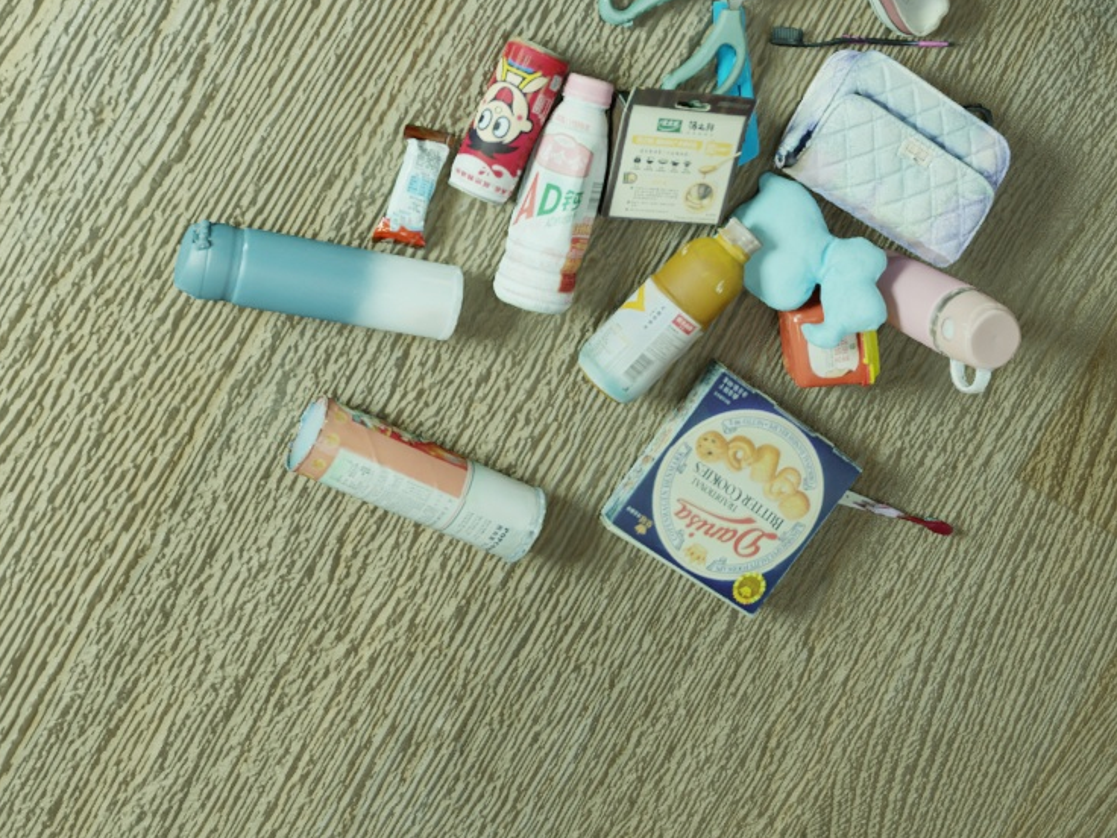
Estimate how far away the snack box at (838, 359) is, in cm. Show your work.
Edge pixels: (780, 341), (877, 341)
Physical size parallel to the image plane ≈ 9.0 cm
Apparent size = 877 - 780 = 97 px
Focal length ≈ 1390 px
Distance from the camera = focal length · physical size / apparent size = 1390 · 9.0 / 97 = 129.0 cm
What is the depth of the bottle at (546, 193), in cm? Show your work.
Edge pixels: (594, 78), (526, 310)
Physical size parallel to the image plane ≈ 20.2 cm
Apparent size = √((594 - 526)² + (310 - 78)²) = 242 px
Distance from the camera = focal length · physical size / apparent size = 1390 · 20.2 / 242 = 116.0 cm
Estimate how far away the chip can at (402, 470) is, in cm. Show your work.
Edge pixels: (298, 429), (541, 531)
Physical size parallel to the image plane ≈ 22.3 cm
Apparent size = √((541 - 298)² + (531 - 429)²) = 264 px
Distance from the camera = focal length · physical size / apparent size = 1390 · 22.3 / 264 = 117.4 cm
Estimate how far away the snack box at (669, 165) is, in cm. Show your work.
Edge pixels: (692, 91), (671, 222)
Physical size parallel to the image plane ≈ 11.2 cm
Apparent size = √((692 - 671)² + (222 - 91)²) = 133 px
Distance from the camera = focal length · physical size / apparent size = 1390 · 11.2 / 133 = 117.1 cm
